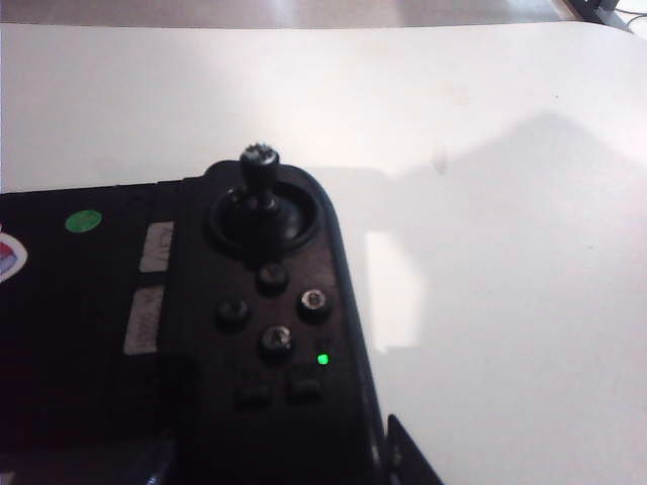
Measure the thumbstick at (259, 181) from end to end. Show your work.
Real size ≈ 1.7 cm
Edges: (259, 143), (259, 211)
Size in pixels = 211 − 143 = 68 px
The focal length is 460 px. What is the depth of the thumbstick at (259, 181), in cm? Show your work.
Depth = focal length × real size / size in pixels = 460 × 1.7 / 68 = 11.5 cm
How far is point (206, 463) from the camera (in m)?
0.079
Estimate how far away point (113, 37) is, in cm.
24.7
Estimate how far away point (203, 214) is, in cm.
12.2
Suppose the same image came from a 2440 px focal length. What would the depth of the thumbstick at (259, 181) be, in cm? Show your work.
Depth = focal length × real size / size in pixels = 2440 × 1.7 / 68 = 61.0 cm
